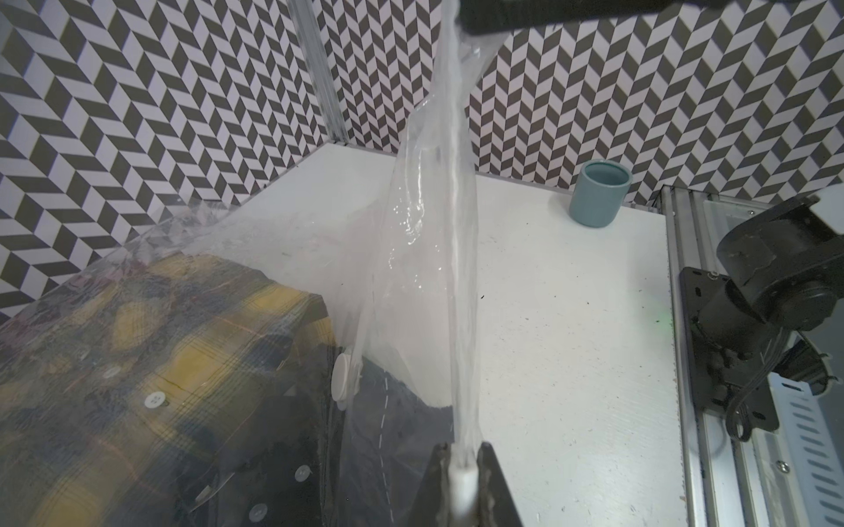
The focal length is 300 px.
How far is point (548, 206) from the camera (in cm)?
49.2
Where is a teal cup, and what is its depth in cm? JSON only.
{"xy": [601, 193], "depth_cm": 43.0}
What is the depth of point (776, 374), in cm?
29.3
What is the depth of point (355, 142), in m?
0.725
